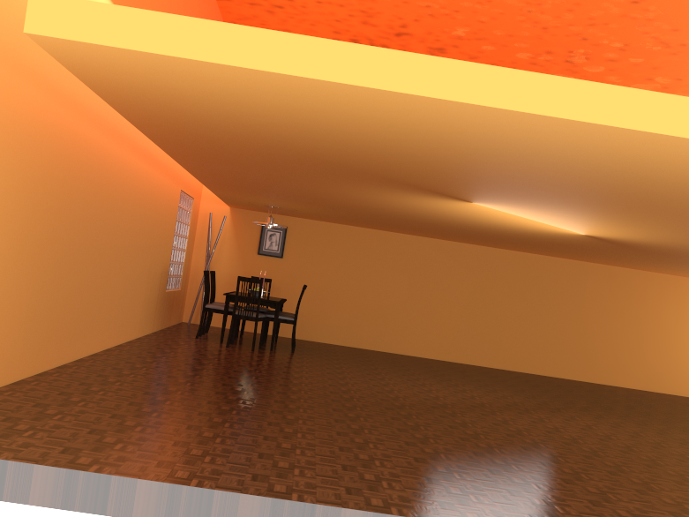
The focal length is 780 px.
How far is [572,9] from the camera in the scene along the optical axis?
28.2 ft

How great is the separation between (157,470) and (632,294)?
373 inches

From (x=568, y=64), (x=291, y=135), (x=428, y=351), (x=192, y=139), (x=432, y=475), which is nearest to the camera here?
(x=432, y=475)

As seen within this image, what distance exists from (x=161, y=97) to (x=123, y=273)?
135 inches

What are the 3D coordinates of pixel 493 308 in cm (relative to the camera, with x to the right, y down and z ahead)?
(214, 72, 1127)

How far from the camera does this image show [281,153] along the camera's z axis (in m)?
5.33

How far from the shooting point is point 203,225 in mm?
11116

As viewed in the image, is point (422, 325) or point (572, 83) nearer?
point (572, 83)

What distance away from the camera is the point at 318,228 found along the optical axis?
11.2 meters

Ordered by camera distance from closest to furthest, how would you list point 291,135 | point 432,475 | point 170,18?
1. point 170,18
2. point 432,475
3. point 291,135

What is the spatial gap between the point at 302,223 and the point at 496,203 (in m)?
5.22

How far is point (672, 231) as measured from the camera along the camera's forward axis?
21.0 feet

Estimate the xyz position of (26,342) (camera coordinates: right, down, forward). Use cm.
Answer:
(-200, 53, 489)

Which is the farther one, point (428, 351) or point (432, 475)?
point (428, 351)

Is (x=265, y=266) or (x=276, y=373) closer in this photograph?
(x=276, y=373)

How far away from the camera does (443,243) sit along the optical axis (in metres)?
11.3

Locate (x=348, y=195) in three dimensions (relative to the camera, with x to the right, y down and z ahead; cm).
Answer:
(3, -59, 732)

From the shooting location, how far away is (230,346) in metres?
8.78

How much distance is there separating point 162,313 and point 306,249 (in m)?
2.53

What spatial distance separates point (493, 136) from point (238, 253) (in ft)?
25.2

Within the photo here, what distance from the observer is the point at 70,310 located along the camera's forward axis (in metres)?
5.70

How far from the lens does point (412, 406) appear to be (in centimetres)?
630

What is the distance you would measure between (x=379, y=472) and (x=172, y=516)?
1147 mm
